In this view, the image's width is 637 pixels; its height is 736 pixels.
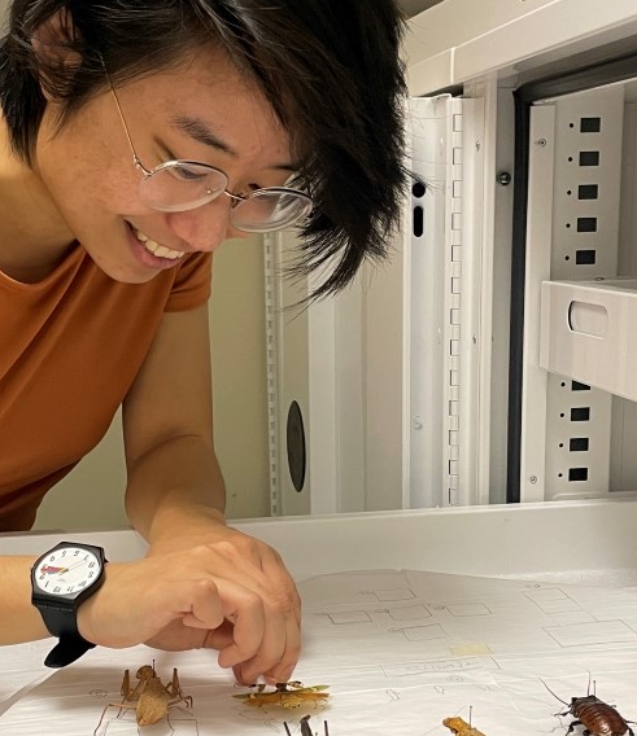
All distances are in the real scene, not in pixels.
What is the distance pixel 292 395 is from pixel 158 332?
2.79 ft

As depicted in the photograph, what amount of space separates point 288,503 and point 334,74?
1467mm

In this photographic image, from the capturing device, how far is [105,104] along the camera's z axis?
0.78 m

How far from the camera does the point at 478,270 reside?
1.21 m

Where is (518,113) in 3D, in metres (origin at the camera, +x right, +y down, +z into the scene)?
(0.21, -0.28, 1.19)

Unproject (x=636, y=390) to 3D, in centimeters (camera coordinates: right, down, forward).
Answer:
(29, 2, 99)

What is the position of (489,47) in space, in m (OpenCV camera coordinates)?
(0.17, -0.32, 1.08)

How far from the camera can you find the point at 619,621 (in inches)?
36.0

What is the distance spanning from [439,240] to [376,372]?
0.85ft

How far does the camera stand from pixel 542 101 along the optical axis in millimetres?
1143

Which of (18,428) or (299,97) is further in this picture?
(18,428)

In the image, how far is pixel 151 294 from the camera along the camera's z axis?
1.08m

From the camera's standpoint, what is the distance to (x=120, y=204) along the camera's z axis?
0.83m

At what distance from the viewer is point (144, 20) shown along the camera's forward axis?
28.6 inches

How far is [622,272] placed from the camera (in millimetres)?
1221

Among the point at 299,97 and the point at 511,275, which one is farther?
the point at 511,275

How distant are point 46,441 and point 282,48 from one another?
0.52 metres

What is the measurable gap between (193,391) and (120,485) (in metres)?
1.03

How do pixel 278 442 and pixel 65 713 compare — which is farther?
pixel 278 442

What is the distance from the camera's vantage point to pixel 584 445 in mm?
1235

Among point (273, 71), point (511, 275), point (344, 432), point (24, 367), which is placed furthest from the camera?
point (344, 432)

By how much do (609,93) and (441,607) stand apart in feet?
1.90

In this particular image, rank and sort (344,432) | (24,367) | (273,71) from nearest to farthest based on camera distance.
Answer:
(273,71)
(24,367)
(344,432)
